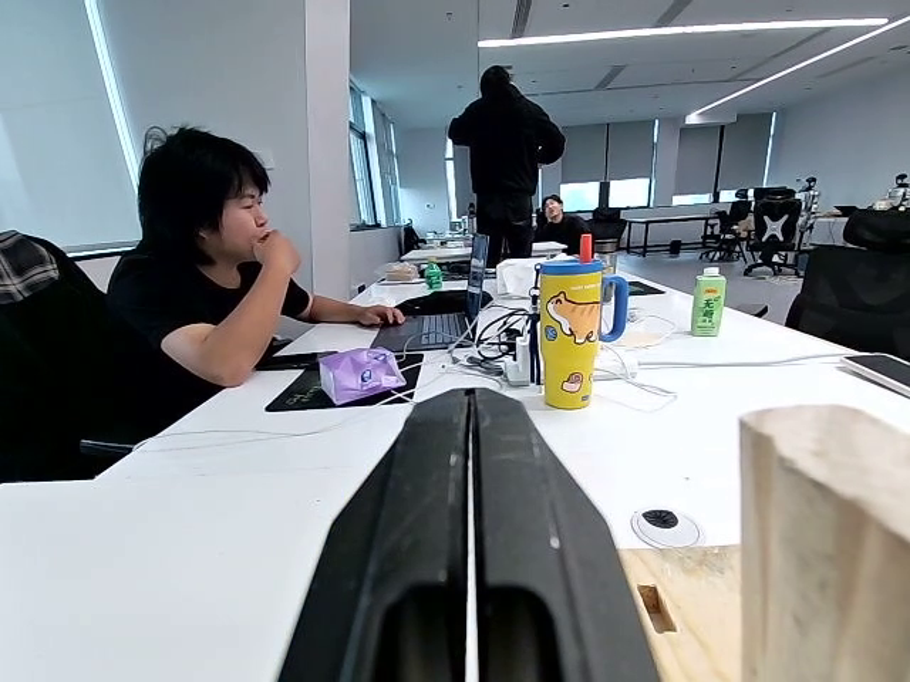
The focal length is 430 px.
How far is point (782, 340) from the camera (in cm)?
86.2
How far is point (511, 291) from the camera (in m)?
1.516
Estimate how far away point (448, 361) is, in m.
0.875
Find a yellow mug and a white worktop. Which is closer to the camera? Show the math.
Yellow mug: pixel (572, 333), depth ≈ 59.1 cm
White worktop: pixel (171, 554), depth ≈ 38.8 cm
Comparison: 38.8 < 59.1
Closer to the camera: white worktop
